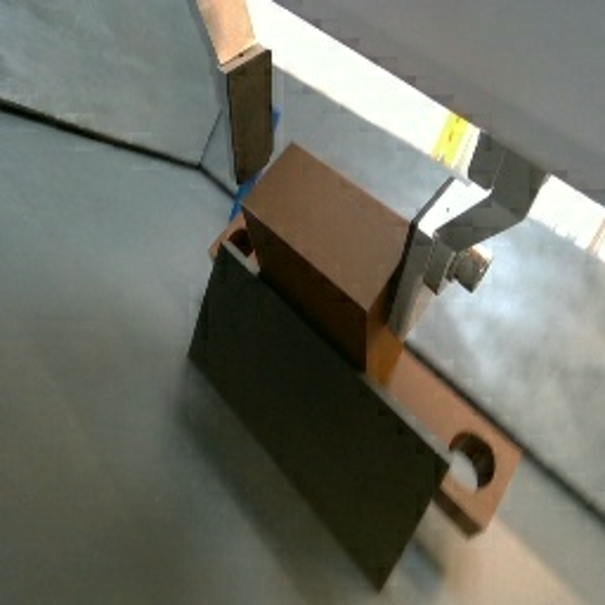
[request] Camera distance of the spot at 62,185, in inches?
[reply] 10 inches
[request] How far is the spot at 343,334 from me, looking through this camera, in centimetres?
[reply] 13 centimetres
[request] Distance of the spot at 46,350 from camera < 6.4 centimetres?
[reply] No
